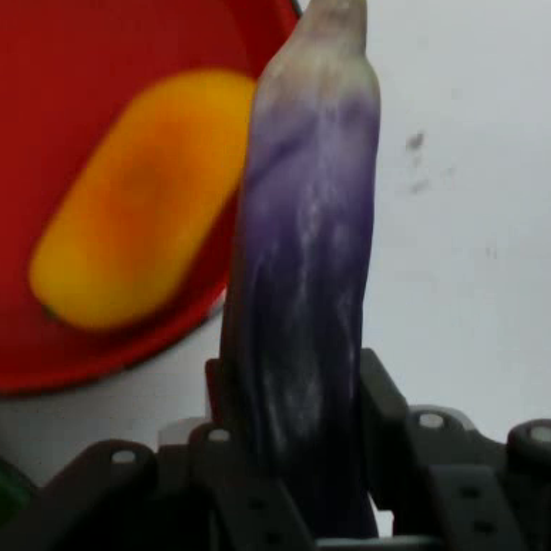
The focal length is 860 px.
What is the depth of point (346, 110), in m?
0.158
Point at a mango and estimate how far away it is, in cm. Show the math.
Position in the image: (118, 247)
Edge pixels: (74, 325), (220, 69)
Size in pixels = √((220 - 74)² + (325 - 69)²) = 295 px
Real size ≈ 11.2 cm
Depth = focal length × real size / size in pixels = 860 × 11.2 / 295 = 32.7 cm
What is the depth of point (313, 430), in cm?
16.2
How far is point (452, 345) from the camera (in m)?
0.336
